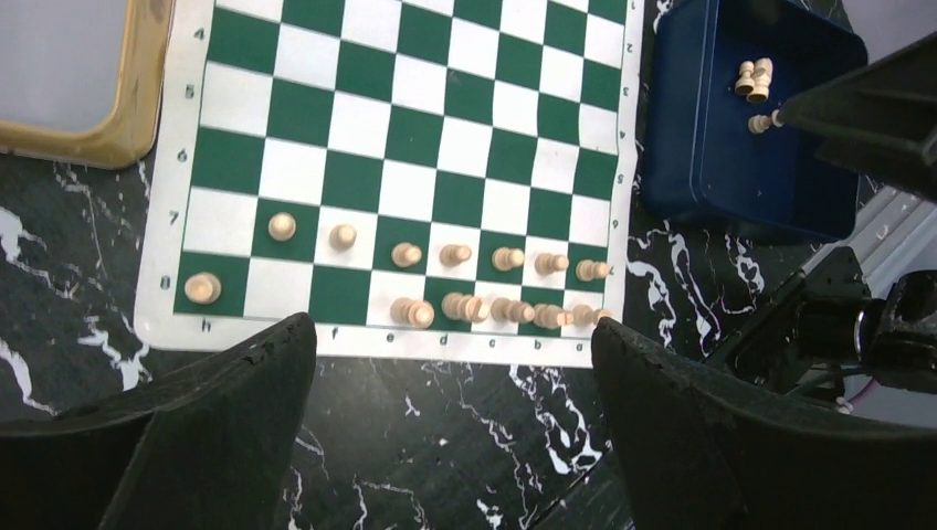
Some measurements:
### I want to know the distance between the gripper fingertips and the green-and-white checked board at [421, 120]. Give it in centimetres. Answer in JSON.
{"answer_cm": 21.3}

### State the distance between the gripper fingertips and the dark blue tray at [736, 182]. Give it in centimetres. Answer in JSON.
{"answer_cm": 39.3}

